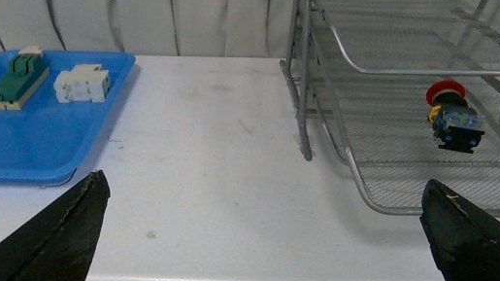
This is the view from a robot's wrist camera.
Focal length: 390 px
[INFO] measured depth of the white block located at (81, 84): 59.2 centimetres.
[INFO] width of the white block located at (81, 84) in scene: 8.3 centimetres.
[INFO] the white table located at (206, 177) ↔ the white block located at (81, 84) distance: 26.1 centimetres.
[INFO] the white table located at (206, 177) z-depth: 46.7 centimetres.
